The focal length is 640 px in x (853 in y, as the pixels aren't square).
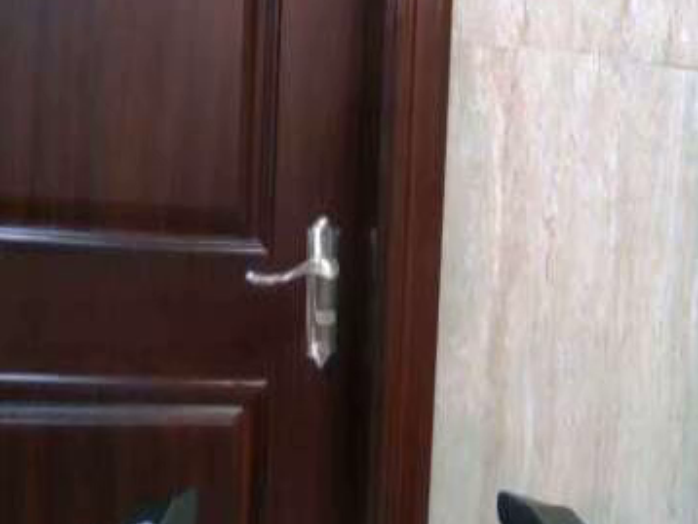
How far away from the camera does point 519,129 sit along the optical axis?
75.3 cm

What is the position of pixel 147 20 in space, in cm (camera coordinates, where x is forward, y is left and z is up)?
(75.1, 24.3, 21.6)

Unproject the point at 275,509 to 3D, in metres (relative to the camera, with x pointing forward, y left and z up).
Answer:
(0.792, 0.095, -0.237)

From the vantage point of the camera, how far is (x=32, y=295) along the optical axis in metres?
0.735

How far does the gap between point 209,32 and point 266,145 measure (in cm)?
12.1

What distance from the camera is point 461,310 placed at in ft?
2.433

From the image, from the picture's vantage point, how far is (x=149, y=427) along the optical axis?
2.498 ft

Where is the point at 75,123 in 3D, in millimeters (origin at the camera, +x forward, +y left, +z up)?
(740, 328, 123)

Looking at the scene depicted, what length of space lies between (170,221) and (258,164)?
0.119 meters

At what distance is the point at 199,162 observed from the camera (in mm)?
766

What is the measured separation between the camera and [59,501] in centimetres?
74.5

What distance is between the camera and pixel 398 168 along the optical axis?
2.322 ft

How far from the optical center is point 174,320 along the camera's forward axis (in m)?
0.764

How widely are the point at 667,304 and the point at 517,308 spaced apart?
0.660ft

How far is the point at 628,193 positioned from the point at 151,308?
1.937ft

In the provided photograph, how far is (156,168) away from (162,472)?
281mm

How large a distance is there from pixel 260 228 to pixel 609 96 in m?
0.437

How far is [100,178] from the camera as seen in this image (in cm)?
74.6
